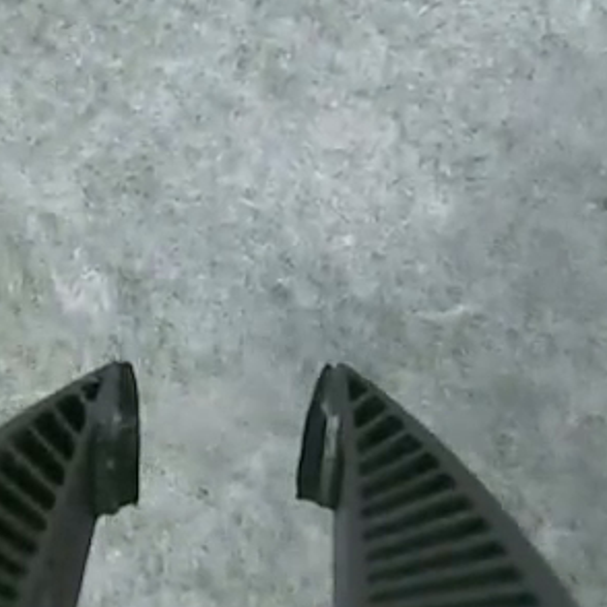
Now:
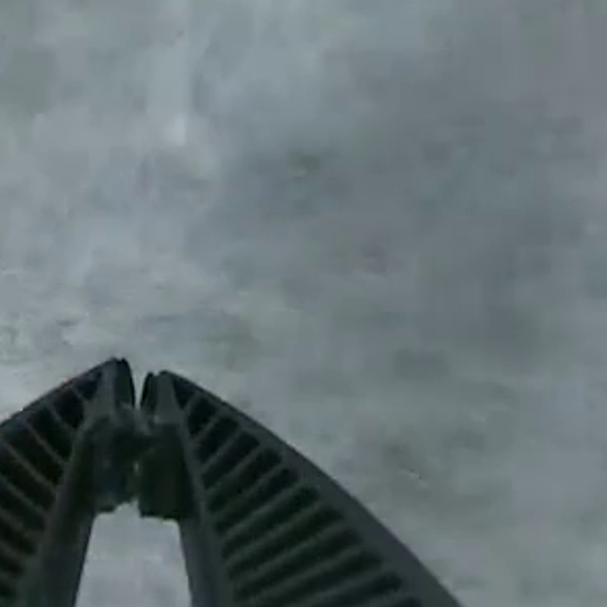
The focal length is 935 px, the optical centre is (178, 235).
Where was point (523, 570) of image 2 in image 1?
out of view
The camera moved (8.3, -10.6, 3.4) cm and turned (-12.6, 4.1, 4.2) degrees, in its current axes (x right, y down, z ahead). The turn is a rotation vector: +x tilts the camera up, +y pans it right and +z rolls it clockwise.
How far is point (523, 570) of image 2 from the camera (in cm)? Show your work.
Same point in image 1: out of view, so can't triangulate
Depth ≈ 22.7 cm
